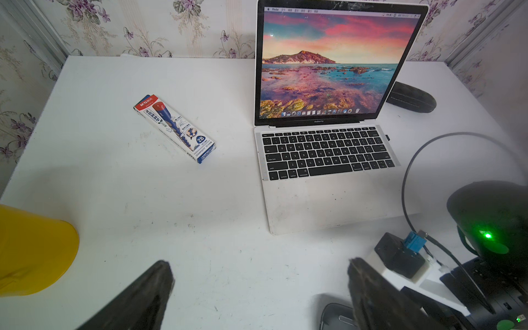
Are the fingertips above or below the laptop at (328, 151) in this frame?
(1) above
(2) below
2

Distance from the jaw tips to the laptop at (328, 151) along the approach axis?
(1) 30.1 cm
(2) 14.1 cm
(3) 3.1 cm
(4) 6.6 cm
1

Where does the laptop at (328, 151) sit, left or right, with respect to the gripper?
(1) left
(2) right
2

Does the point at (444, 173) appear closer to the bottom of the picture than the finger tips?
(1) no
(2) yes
1

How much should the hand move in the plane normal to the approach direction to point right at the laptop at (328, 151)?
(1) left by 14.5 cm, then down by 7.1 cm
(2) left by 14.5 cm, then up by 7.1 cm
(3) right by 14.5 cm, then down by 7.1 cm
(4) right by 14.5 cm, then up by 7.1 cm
3

